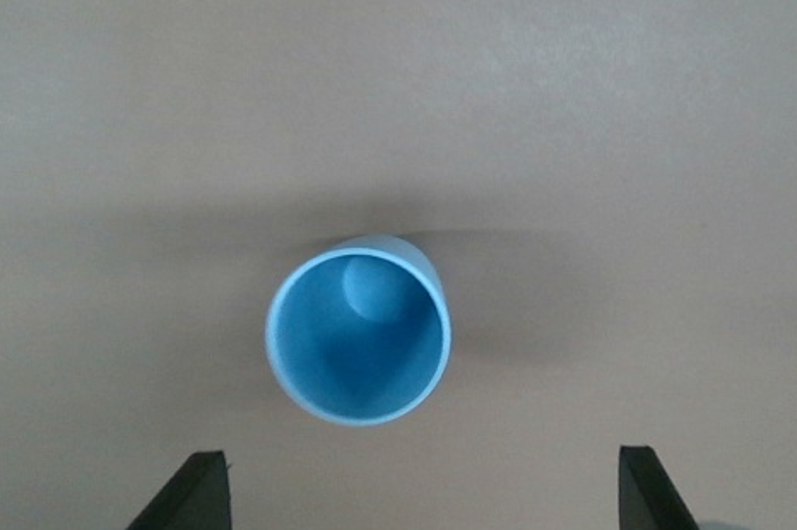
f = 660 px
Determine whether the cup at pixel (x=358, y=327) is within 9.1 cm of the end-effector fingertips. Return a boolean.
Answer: False
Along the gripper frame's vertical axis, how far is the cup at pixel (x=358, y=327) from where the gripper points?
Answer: Down 2.4 cm
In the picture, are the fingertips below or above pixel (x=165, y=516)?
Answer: Above
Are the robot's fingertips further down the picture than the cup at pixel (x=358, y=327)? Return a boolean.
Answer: True
